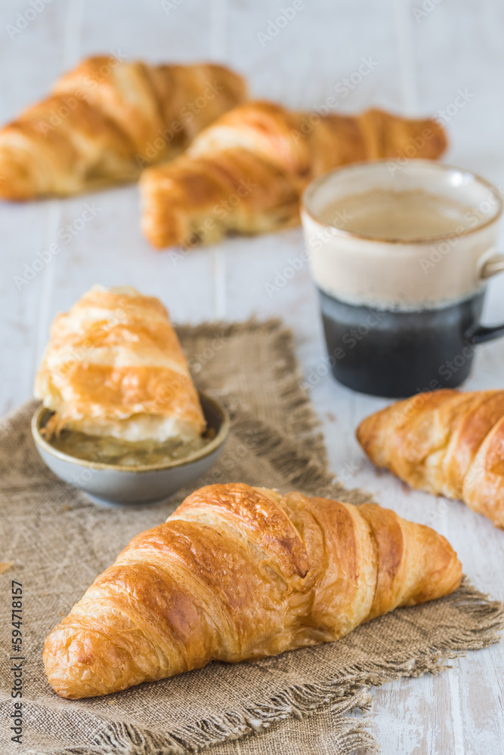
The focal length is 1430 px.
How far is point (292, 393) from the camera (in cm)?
64.5
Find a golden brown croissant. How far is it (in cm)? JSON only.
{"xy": [243, 587], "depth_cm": 49.4}
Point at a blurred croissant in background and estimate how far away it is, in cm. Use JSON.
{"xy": [267, 169], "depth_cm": 79.3}
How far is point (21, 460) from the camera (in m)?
0.590
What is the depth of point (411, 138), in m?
0.840
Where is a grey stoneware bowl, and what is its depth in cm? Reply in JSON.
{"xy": [136, 478], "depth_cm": 54.7}
